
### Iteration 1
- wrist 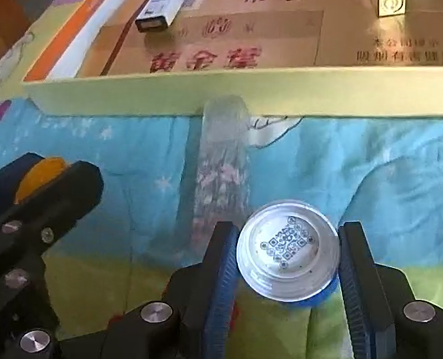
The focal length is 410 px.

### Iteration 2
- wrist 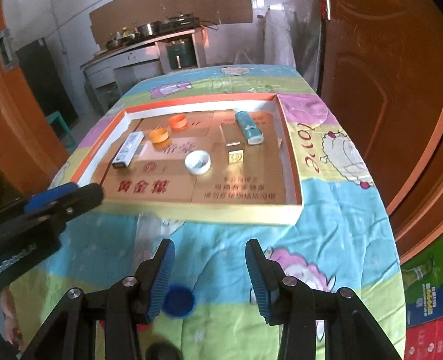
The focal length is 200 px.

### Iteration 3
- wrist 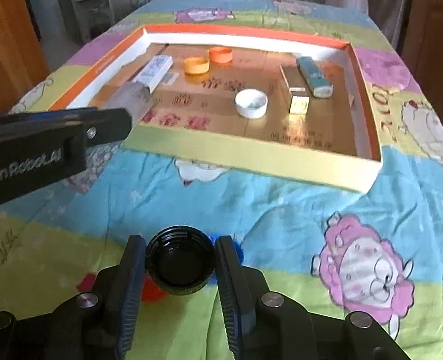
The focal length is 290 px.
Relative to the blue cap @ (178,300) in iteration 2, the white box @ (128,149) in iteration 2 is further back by 133 millimeters.
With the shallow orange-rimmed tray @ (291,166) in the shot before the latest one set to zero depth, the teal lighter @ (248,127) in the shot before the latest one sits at 63 millimeters.
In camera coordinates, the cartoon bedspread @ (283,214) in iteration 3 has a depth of 202 millimeters.
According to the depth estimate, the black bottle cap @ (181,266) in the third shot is 119 millimeters from the camera.
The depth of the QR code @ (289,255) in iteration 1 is 116 millimeters.
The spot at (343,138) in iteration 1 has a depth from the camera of 186 millimeters.
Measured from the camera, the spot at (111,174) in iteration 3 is 231 millimeters away.
